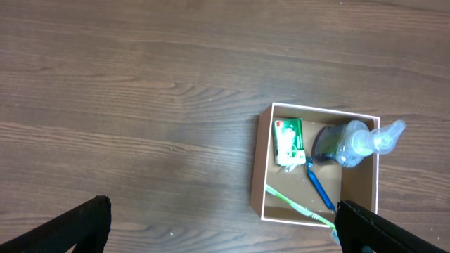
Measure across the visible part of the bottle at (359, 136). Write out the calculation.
Actual size: about 6.9 cm
Edge pixels: (359, 121), (359, 163)
Size in the image = 163 - 121 = 42 px
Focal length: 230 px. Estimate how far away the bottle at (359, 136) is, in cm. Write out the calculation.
Depth = focal length * actual size / size in the image = 230 * 6.9 / 42 = 37.8 cm
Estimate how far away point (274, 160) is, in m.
0.460
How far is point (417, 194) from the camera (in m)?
0.470
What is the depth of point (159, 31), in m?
0.484
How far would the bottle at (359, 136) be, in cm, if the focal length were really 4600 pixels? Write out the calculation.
Depth = focal length * actual size / size in the image = 4600 * 6.9 / 42 = 755.7 cm
